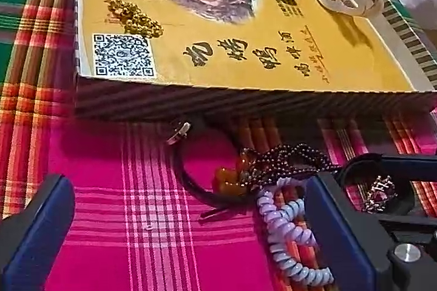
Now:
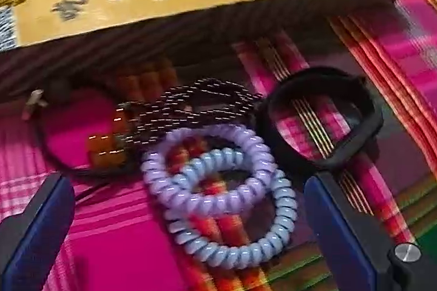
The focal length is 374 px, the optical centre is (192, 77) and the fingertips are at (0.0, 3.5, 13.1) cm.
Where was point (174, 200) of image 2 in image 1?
[283, 228]
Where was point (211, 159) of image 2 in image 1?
[303, 204]
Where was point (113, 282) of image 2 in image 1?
[224, 283]
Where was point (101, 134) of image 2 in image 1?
[228, 169]
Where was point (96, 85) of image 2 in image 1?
[222, 129]
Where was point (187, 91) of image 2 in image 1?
[290, 151]
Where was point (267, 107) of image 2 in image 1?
[343, 175]
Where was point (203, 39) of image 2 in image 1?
[300, 112]
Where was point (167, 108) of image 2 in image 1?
[278, 161]
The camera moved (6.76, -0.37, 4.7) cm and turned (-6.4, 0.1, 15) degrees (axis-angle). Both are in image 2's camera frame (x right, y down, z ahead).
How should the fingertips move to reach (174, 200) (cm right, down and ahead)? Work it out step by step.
Match in image 1: (283, 228)
Lens distortion: too large to triangulate
Estimated depth ≈ 13.2 cm
Right of the camera ≈ -0.6 cm
Down from the camera ≈ 4.5 cm
From the fingertips = (right, down, depth) − fingertips = (-0.6, 4.5, 13.2) − (0.0, 3.5, 13.1) = (-0.6, 1.0, 0.1) cm
Is that point where the fingertips would close? maybe
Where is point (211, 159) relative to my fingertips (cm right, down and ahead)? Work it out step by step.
Match in image 1: (303, 204)
Lens distortion: too large to triangulate
Estimated depth ≈ 15.4 cm
Right of the camera = (x − centre x) × depth / focal length = (211 − 192) × 15.4 / 374 = 0.8 cm
Down from the camera = (y − centre y) × depth / focal length = (159 − 77) × 15.4 / 374 = 3.4 cm
From the fingertips = (right, down, depth) − fingertips = (0.8, 3.4, 15.4) − (0.0, 3.5, 13.1) = (0.8, -0.1, 2.3) cm
Is that point where the fingertips would close? no
